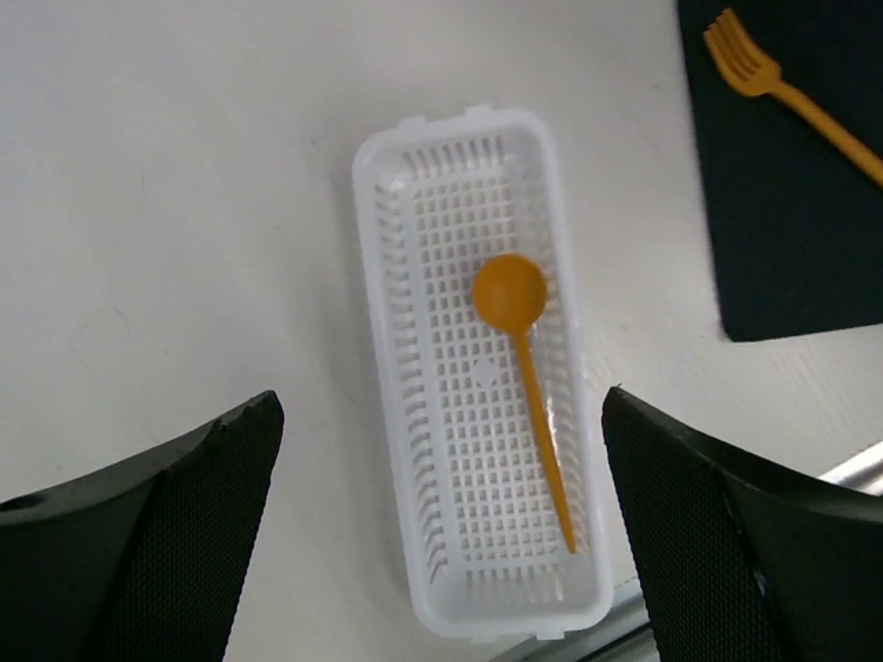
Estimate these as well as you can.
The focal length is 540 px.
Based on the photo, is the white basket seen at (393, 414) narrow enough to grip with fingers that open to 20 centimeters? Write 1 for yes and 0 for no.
1

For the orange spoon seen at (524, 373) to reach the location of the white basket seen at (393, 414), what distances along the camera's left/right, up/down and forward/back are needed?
7.3 centimeters to the left, 2.1 centimeters down, 1.8 centimeters back

